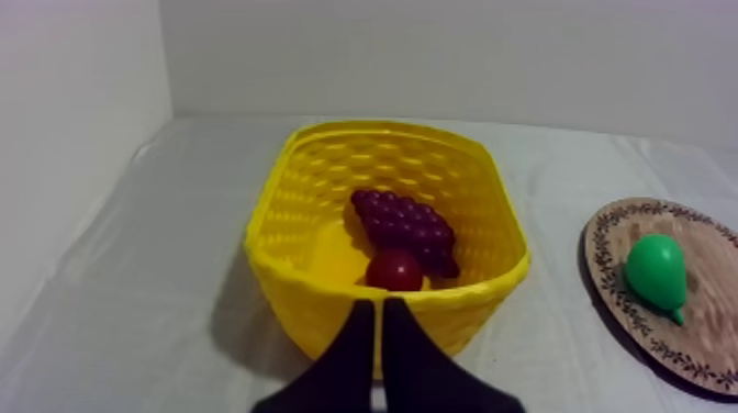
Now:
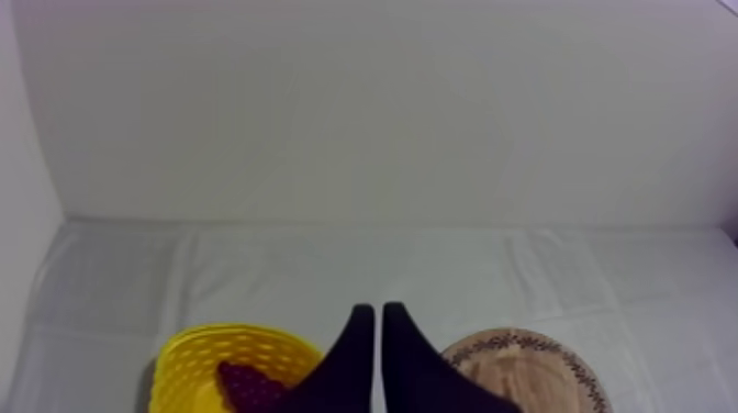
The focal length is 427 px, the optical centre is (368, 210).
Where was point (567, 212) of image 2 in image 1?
[687, 116]
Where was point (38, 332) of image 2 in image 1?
[125, 195]
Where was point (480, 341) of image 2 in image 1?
[633, 205]
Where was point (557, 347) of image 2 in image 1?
[708, 220]
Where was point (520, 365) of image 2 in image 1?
[677, 231]
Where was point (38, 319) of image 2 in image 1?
[128, 186]
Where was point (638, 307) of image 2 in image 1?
out of view
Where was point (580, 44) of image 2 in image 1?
out of view
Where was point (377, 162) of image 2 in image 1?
[500, 38]
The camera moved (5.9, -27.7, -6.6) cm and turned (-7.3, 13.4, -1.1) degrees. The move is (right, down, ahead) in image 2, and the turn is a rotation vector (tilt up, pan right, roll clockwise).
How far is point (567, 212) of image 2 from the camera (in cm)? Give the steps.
Match in image 1: (687, 116)
Lens distortion: too large to triangulate
Depth ≈ 84.2 cm
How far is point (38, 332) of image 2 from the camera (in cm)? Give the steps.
Match in image 1: (125, 195)
Lens distortion: too large to triangulate
Depth ≈ 49.1 cm
